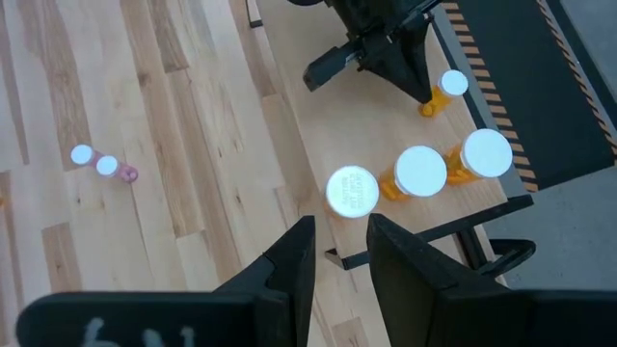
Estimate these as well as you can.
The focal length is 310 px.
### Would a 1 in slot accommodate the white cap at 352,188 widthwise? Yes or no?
no

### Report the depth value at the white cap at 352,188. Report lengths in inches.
approx. 10.5 in

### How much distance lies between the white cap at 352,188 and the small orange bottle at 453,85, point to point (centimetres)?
approx. 14.4 cm

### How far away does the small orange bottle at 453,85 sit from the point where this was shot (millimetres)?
approx. 299 mm

